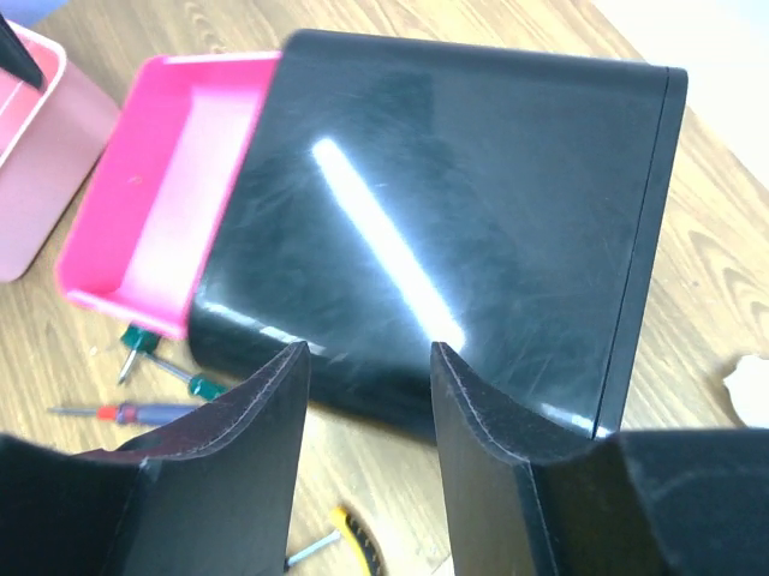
Does the purple screwdriver at (156, 414) appear somewhere other than left of the photo's centre?
A) yes
B) no

B

If a cloth were dragged sideways across the view toward the left, which would be the final one it met, the purple screwdriver at (156, 414) or the yellow-handled screwdriver at (349, 527)?
A) the purple screwdriver
B) the yellow-handled screwdriver

A

